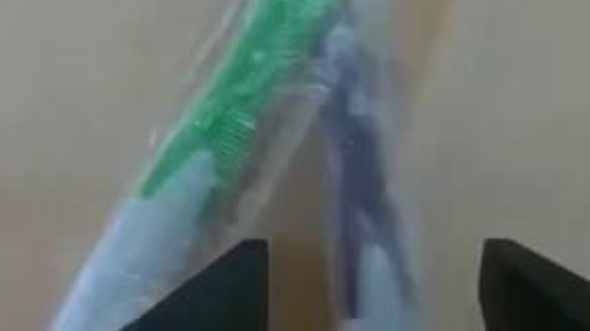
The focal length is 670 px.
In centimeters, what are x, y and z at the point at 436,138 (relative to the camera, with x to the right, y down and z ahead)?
(2.6, -0.5, 12.0)

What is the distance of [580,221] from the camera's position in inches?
4.60

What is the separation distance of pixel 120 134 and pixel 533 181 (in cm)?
7.5

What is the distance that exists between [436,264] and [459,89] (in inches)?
1.26

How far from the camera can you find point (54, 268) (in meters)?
0.121

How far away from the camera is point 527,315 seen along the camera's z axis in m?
0.087

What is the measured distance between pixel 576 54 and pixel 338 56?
0.044 m

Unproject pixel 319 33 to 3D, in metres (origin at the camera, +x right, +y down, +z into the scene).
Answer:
(0.005, -0.024, 0.121)

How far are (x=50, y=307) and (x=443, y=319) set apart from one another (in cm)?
6.9

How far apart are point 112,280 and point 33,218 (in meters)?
0.019

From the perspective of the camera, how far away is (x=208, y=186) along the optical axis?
119 mm

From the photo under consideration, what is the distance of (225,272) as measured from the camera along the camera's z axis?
3.51 inches

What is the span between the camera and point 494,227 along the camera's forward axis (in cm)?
11.8

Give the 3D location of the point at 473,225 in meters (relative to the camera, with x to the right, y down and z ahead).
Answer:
(0.032, 0.011, 0.118)

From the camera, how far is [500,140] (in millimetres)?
119

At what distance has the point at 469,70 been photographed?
121mm

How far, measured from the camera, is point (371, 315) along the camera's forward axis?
11.7 centimetres
